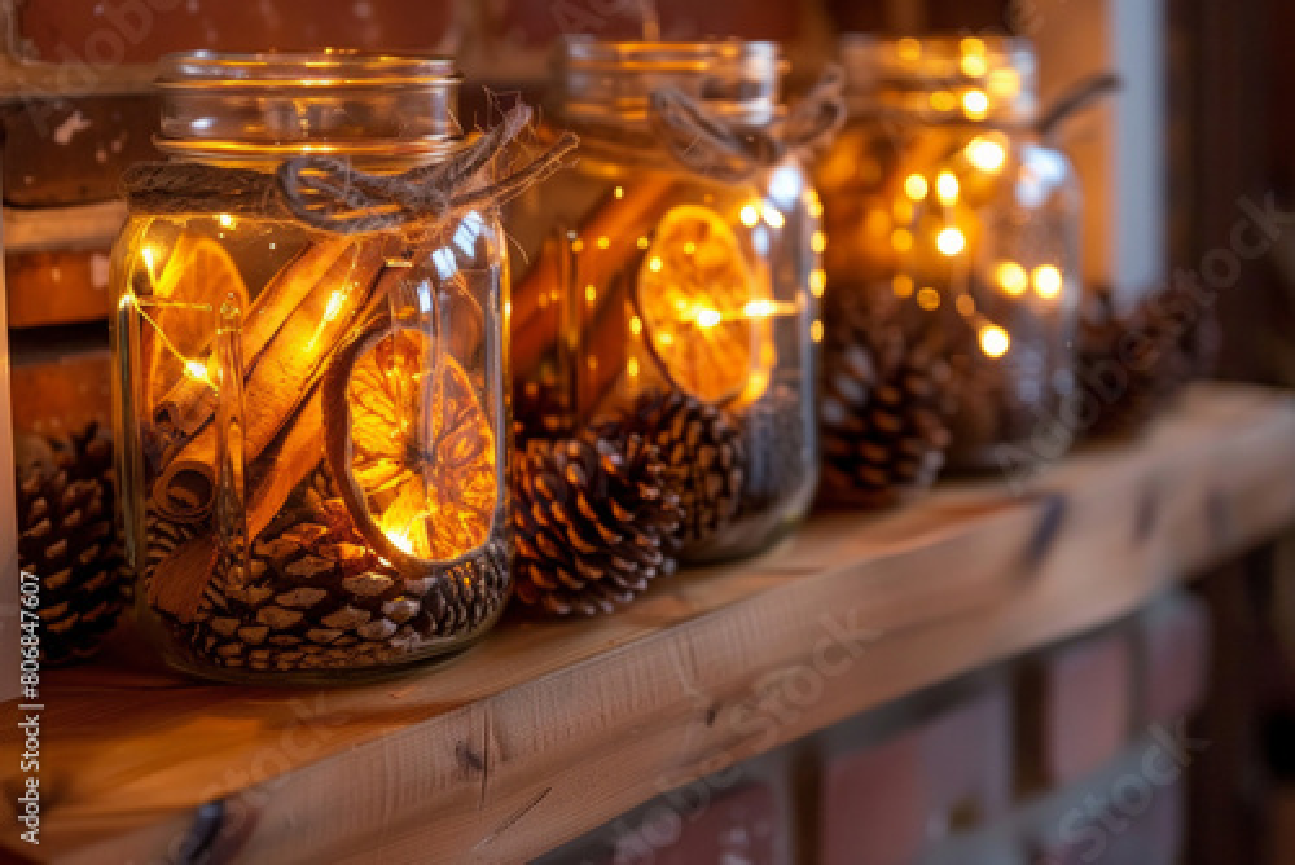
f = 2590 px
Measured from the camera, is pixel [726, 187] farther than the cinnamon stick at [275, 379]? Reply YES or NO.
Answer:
YES
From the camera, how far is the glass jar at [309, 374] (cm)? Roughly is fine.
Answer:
55 cm
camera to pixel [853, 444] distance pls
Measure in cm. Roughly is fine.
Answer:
71 cm
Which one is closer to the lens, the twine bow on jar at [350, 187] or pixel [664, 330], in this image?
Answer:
The twine bow on jar at [350, 187]
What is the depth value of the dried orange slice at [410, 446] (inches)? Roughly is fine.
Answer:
22 in
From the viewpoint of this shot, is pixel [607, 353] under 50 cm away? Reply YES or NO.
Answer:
NO
